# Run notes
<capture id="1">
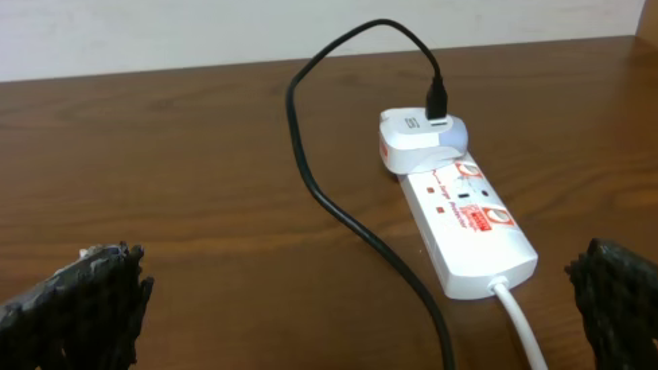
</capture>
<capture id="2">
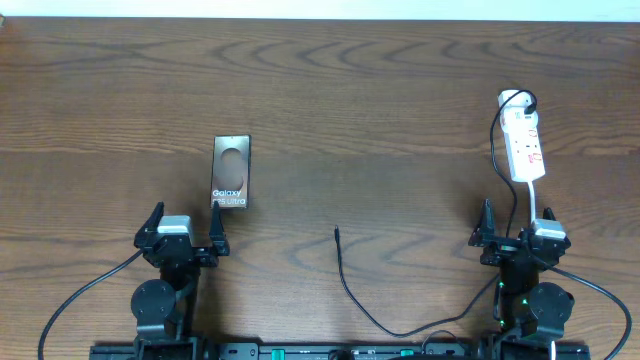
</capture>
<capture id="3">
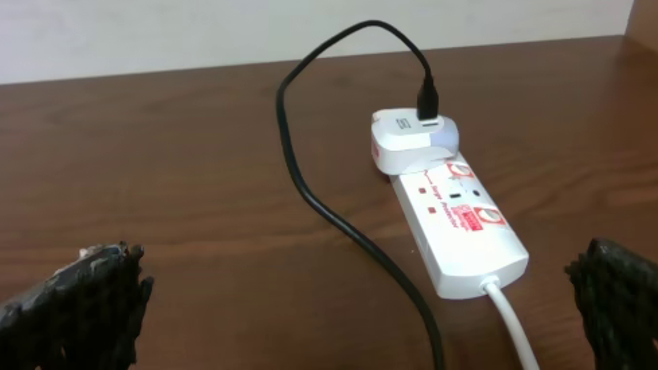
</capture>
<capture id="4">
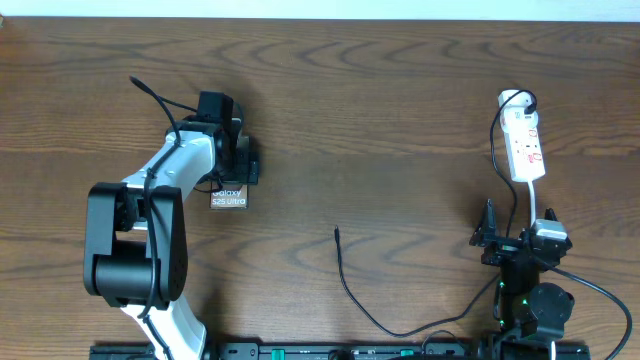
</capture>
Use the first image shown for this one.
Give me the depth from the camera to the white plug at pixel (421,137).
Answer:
34.1 centimetres
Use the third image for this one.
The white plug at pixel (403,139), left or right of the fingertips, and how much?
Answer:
Right 3.9 centimetres
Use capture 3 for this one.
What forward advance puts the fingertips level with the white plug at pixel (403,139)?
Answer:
23.5 centimetres
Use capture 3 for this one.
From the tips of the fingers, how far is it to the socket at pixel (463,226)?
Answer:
21.7 centimetres
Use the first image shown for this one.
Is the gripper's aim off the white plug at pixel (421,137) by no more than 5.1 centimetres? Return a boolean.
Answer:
False
